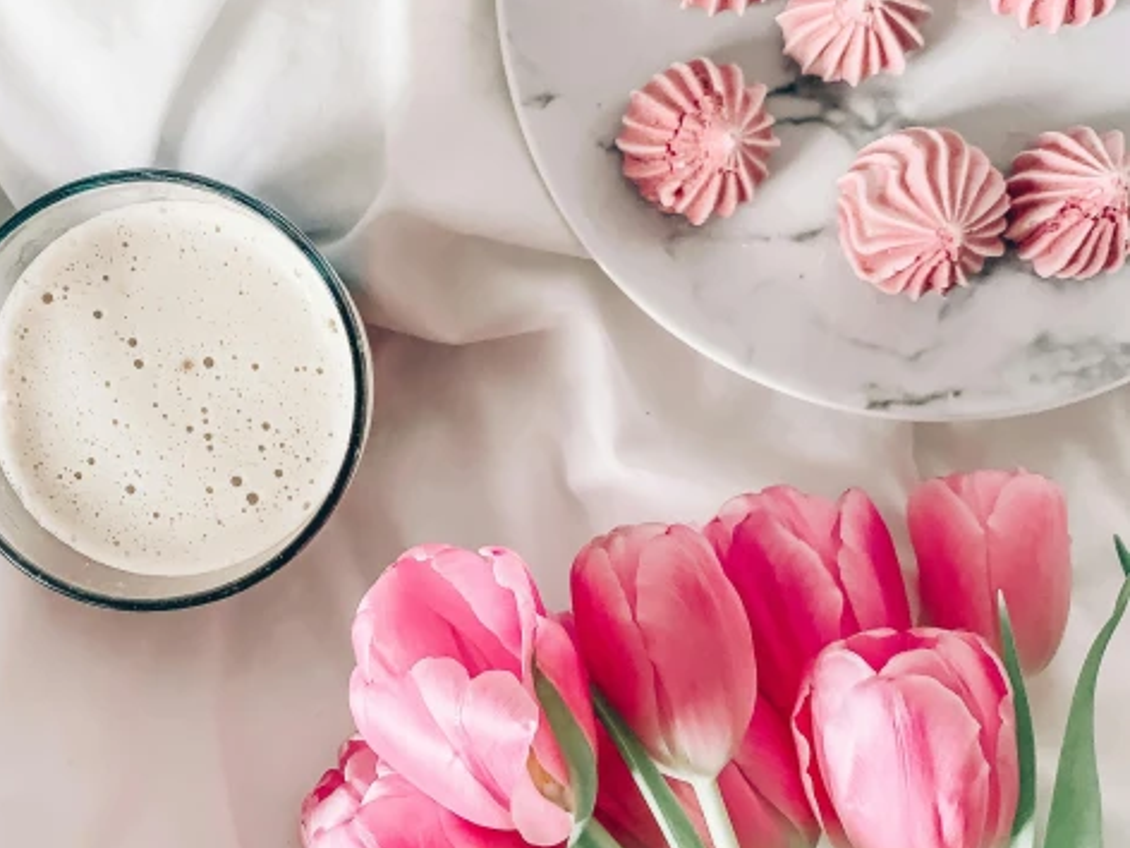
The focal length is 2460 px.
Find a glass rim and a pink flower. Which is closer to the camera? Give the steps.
Glass rim: pixel (350, 336), depth ≈ 51.6 cm
Pink flower: pixel (468, 688), depth ≈ 40.3 cm
Compare the depths: 40.3 < 51.6
Closer to the camera: pink flower
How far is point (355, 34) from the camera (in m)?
0.508
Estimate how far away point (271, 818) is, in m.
0.508
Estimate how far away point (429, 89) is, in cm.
50.9
